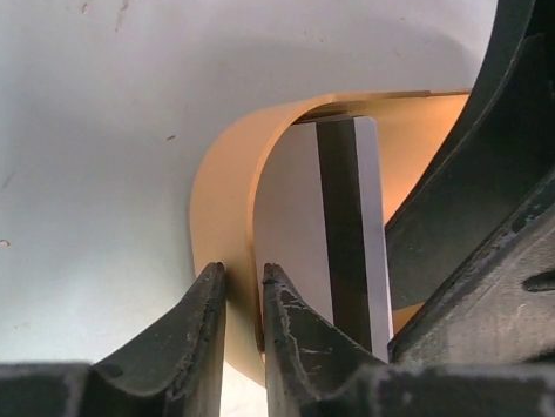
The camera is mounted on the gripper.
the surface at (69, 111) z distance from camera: 14.6 centimetres
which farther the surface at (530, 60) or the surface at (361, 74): The surface at (361, 74)
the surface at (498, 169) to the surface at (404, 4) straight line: 11.3 centimetres
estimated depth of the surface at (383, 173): 22.4 centimetres
